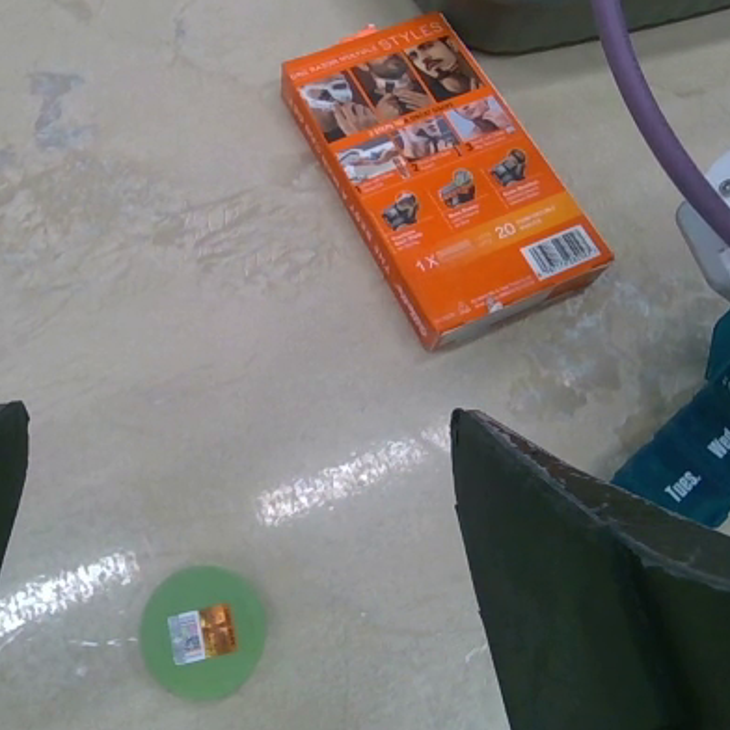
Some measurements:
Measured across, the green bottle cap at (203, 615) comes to 5.1 cm.
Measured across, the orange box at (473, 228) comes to 10.1 cm.
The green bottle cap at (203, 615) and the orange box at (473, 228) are 21.4 cm apart.
